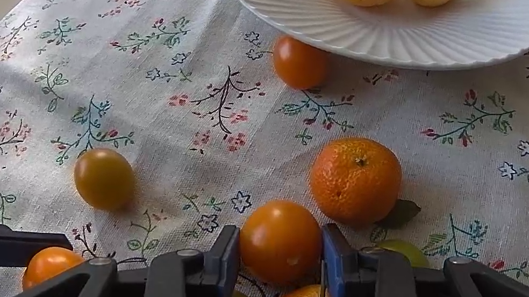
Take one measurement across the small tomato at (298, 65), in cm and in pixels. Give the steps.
Actual span ≈ 3.1 cm
Edge pixels: (272, 53), (325, 77)
Span in pixels = √((325 - 272)² + (77 - 53)²) = 58 px
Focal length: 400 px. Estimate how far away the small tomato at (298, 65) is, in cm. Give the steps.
Depth = focal length × actual span / span in pixels = 400 × 3.1 / 58 = 21.4 cm
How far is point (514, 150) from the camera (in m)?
0.176
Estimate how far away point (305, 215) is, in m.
0.135
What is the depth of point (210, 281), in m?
0.096
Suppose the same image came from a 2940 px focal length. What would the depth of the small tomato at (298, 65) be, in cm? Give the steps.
Depth = focal length × actual span / span in pixels = 2940 × 3.1 / 58 = 157.1 cm
